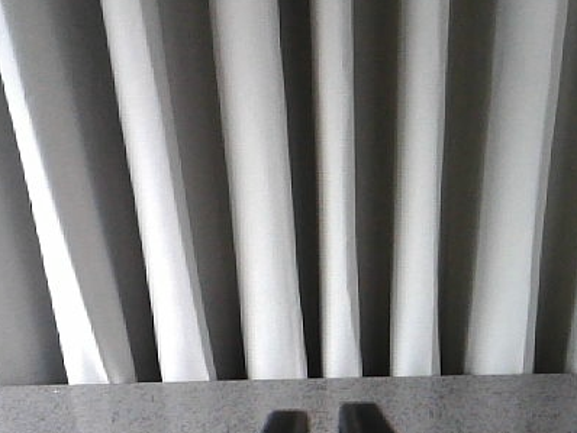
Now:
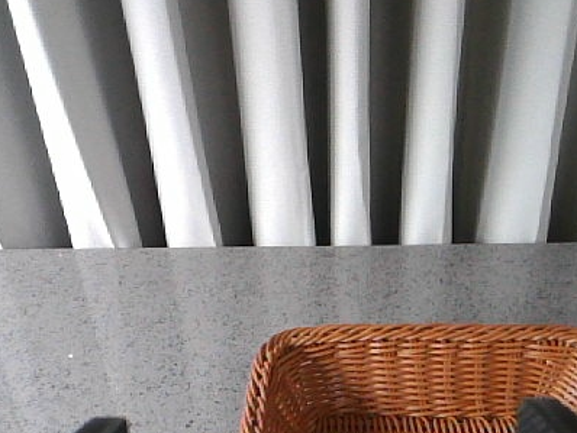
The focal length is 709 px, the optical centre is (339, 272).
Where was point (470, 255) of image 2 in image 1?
[459, 387]
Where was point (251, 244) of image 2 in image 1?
[244, 377]
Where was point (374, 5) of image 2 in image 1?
[361, 156]
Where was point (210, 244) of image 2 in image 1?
[204, 377]
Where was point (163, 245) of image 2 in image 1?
[157, 379]
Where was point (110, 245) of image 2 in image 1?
[105, 381]
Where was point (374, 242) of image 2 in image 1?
[365, 374]
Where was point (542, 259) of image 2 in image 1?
[530, 391]
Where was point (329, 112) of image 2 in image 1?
[320, 251]
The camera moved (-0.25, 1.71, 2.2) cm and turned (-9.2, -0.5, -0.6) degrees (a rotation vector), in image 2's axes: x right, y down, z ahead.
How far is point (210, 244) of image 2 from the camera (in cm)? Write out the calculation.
Same point in image 1: (204, 377)
Lens distortion: small
Without the rotation = (204, 377) rotated by (9.2, 0.5, 0.6) degrees = (211, 261)
Shift in y = 261 - 244 = 17 px
Pixels from centre = 261 - 272 = -11 px
Depth = (focal length · move down - pixels from centre · move ahead) / shift = (709 · 1.71 - (-11) · 2.2) / 17 = (1212.39 - (-24.2)) / 17 = 1236.59 / 17 = 72.7 cm
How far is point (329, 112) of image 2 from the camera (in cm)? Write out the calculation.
Same point in image 1: (320, 251)
Lens distortion: small
Without the rotation = (320, 251) rotated by (9.2, 0.5, 0.6) degrees = (327, 135)
Shift in y = 135 - 112 = 23 px
Pixels from centre = 135 - 272 = -137 px
Depth = (focal length · move down - pixels from centre · move ahead) / shift = (709 · 1.71 - (-137) · 2.2) / 23 = (1212.39 - (-301.4)) / 23 = 1513.79 / 23 = 65.8 cm
